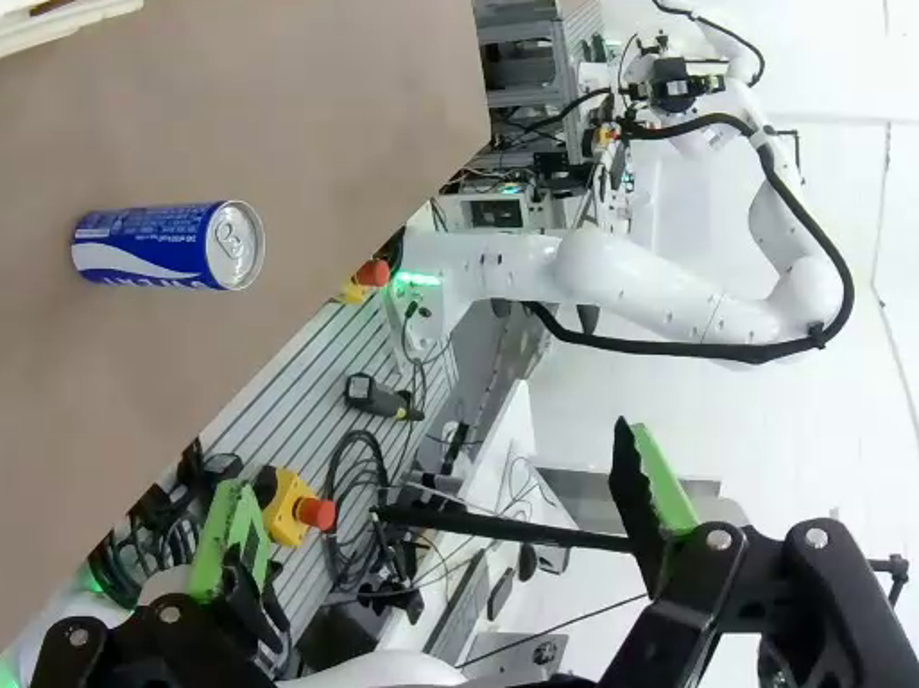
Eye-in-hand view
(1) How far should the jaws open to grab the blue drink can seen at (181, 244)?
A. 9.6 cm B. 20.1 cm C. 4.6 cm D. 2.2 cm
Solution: C.
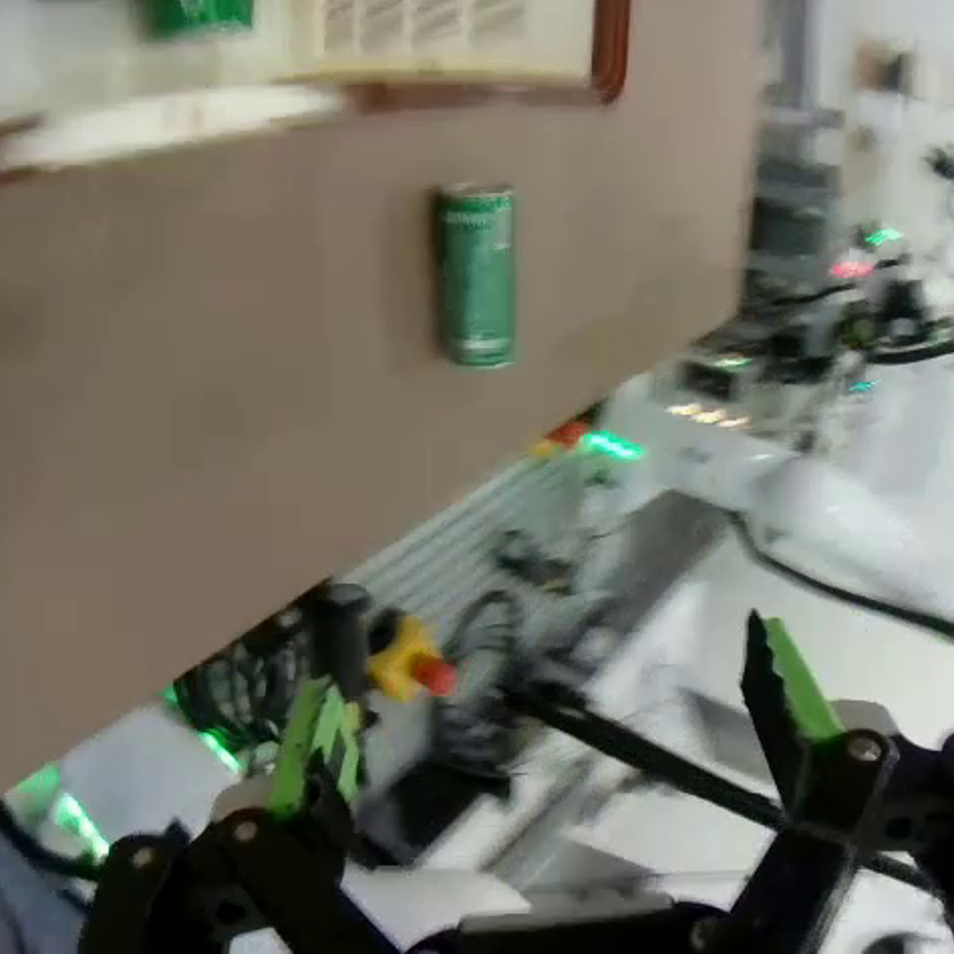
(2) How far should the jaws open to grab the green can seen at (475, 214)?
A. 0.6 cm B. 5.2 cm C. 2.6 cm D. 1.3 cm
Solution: B.
